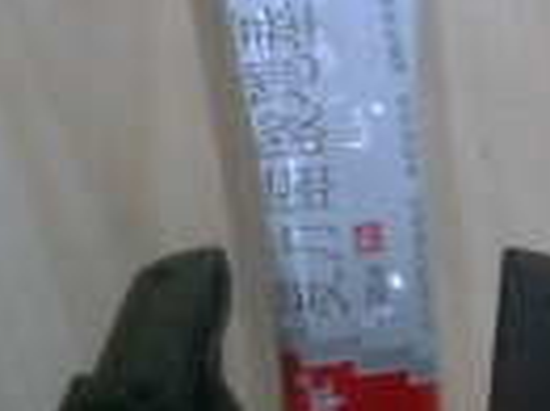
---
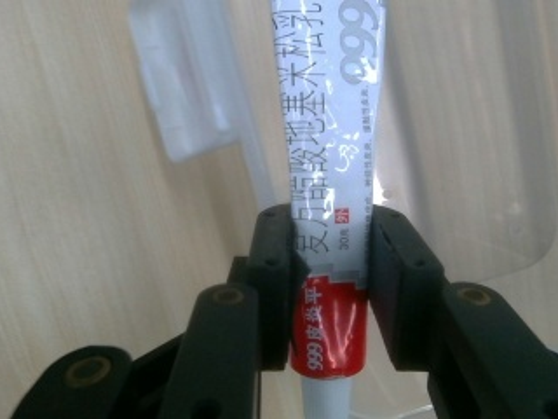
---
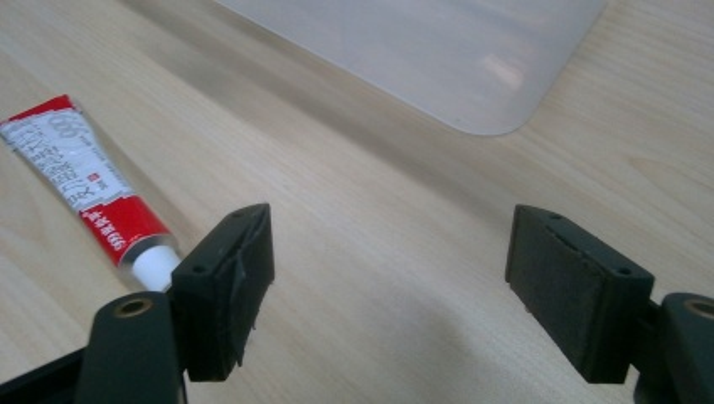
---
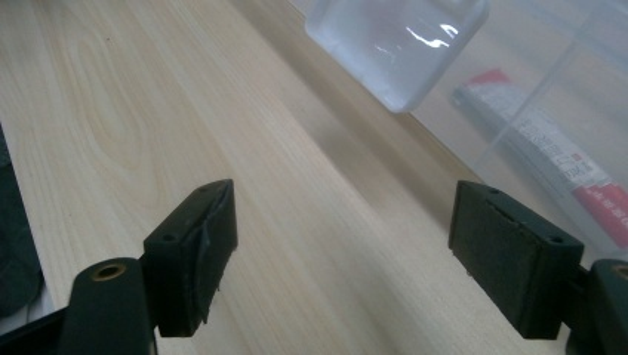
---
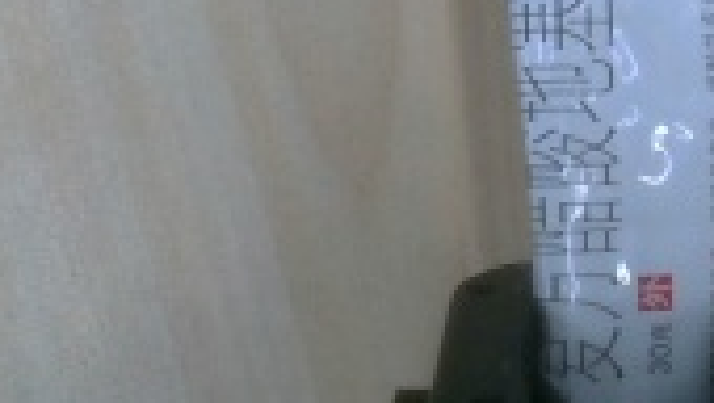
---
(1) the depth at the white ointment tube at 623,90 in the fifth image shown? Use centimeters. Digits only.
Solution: 7.1
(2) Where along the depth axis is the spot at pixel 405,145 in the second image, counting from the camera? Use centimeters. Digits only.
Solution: 22.7
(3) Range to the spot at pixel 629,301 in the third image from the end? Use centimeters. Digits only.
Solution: 6.6
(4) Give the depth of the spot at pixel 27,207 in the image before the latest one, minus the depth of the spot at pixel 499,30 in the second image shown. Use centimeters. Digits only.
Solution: -3.9
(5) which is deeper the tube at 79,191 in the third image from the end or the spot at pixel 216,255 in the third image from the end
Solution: tube at 79,191 in the third image from the end
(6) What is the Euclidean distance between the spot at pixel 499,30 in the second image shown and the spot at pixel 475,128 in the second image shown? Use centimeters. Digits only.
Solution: 5.8
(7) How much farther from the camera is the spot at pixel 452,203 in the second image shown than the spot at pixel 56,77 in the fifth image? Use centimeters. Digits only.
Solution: 12.2
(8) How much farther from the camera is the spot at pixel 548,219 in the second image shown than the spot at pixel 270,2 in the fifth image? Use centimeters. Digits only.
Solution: 13.4
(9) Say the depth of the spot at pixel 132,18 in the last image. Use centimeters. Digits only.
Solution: 11.1
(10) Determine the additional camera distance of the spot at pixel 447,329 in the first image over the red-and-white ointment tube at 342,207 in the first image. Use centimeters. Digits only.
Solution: 2.0
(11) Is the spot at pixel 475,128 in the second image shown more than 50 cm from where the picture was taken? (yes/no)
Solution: no
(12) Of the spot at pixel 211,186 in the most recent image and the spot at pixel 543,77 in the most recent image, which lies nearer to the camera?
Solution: spot at pixel 543,77 in the most recent image
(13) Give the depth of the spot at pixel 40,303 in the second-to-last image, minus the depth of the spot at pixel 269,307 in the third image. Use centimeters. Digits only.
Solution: 10.5
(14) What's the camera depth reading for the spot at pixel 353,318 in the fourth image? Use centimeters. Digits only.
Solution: 14.4
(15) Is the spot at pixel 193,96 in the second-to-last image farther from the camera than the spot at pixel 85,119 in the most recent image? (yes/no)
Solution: yes
